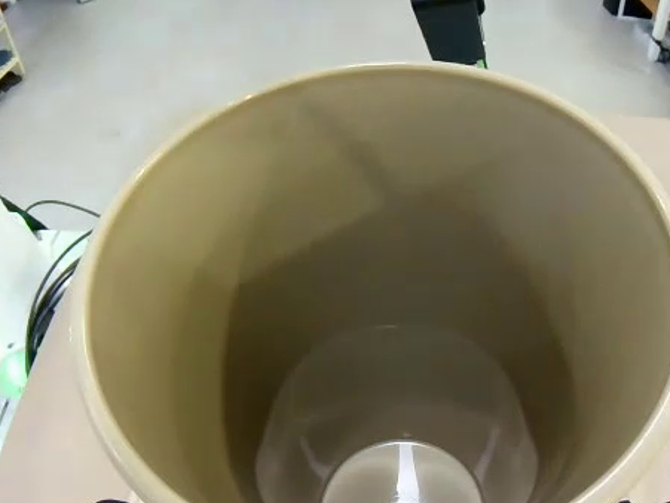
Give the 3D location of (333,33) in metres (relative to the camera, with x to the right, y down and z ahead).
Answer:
(-0.023, -1.079, 2.525)

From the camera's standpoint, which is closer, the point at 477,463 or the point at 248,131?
the point at 248,131

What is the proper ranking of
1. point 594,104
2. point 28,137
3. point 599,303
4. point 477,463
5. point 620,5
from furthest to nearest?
1. point 620,5
2. point 28,137
3. point 594,104
4. point 477,463
5. point 599,303

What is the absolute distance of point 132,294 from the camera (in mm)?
96

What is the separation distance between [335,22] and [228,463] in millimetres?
2764

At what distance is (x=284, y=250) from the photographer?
0.13 meters

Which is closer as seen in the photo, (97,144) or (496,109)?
(496,109)

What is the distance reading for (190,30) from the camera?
9.003 ft

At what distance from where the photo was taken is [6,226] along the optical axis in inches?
19.75

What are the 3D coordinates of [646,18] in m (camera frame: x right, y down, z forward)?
(1.752, -1.372, 2.531)

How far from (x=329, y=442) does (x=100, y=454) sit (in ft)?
0.75

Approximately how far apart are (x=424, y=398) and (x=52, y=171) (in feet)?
7.37

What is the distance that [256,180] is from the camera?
0.395 ft

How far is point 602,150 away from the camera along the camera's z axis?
0.300 ft

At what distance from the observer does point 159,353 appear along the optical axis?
0.10 meters

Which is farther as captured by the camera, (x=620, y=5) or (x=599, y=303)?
(x=620, y=5)

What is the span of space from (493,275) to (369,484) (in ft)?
0.25

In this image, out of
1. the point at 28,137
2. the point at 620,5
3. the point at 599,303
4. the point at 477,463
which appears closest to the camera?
the point at 599,303

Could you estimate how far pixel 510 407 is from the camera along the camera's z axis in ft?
0.47

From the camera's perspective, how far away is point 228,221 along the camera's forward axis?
0.12m

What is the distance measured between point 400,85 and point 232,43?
2.69m

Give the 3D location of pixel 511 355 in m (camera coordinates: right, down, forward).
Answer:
(0.048, 0.028, 0.138)

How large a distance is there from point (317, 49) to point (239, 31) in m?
0.51
